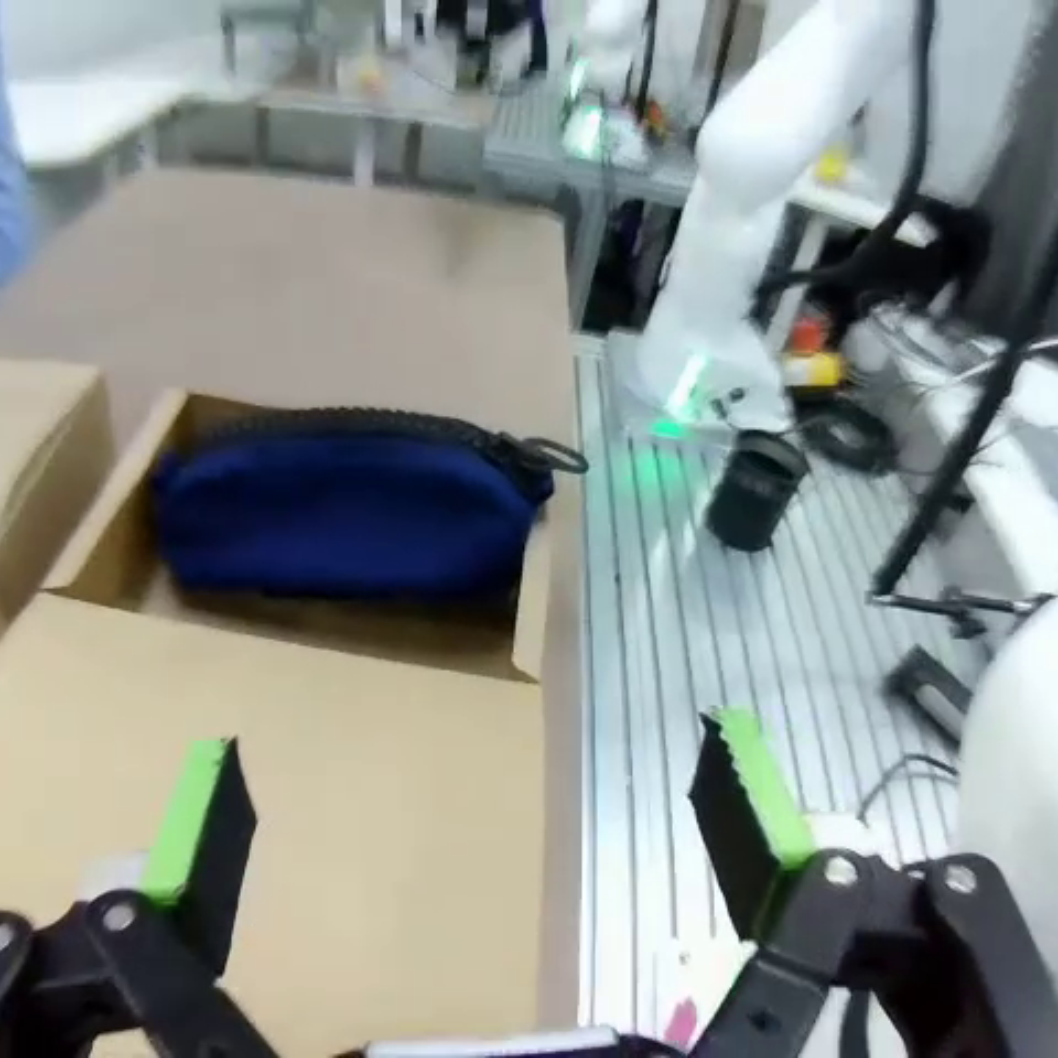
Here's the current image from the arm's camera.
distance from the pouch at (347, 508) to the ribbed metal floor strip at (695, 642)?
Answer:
~396mm
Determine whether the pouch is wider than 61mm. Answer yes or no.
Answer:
yes
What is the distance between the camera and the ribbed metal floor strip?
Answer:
~683mm
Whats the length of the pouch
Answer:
~217mm
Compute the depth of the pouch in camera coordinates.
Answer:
~425mm
